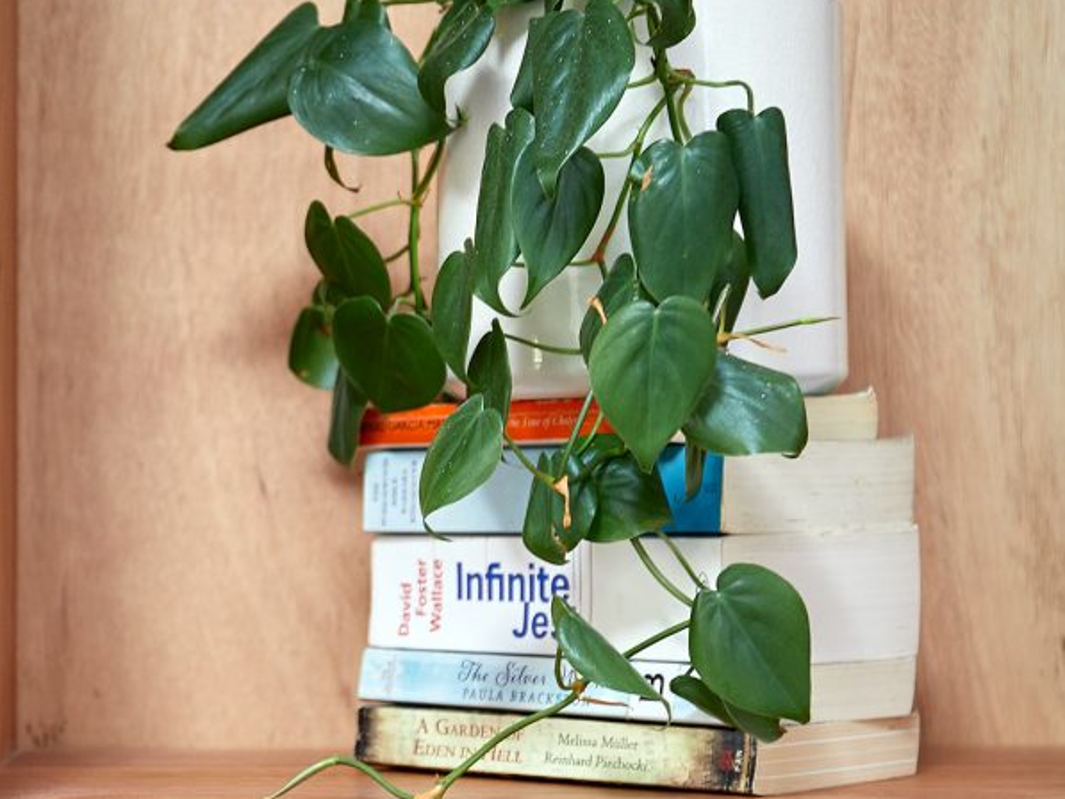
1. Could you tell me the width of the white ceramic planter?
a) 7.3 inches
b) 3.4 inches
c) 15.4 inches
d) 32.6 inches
a
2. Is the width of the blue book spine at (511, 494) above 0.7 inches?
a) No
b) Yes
b
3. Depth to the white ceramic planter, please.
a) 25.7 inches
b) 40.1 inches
b
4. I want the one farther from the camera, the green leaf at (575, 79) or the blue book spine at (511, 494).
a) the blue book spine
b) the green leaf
a
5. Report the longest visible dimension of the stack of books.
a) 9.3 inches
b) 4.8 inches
a
